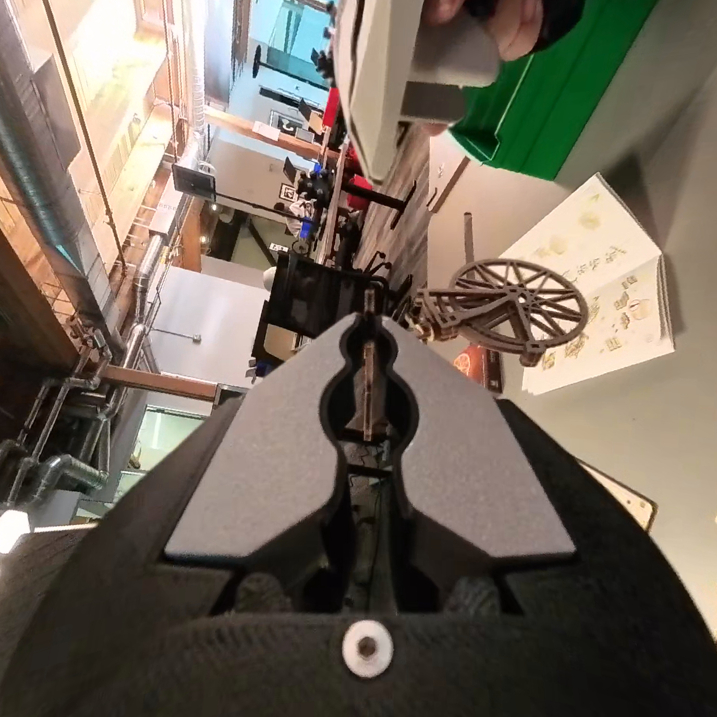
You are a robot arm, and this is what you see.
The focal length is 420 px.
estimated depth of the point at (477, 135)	0.65 metres.
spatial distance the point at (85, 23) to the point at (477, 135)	4.93 metres.
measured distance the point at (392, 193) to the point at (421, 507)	4.88 metres.
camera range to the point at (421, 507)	0.07 metres.
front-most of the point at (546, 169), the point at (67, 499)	The point at (546, 169).
